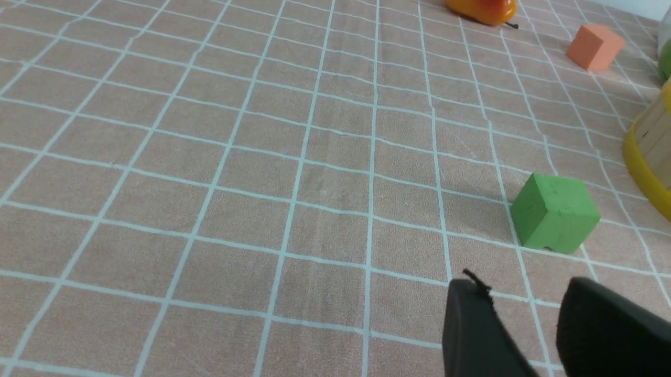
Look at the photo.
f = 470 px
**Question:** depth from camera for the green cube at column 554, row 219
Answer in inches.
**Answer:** 10.2 in

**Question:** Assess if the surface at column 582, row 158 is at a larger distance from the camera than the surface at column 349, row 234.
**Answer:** Yes

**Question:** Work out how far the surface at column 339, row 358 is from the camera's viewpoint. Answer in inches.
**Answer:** 8.3 in

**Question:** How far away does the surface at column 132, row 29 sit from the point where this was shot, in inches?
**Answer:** 14.6 in

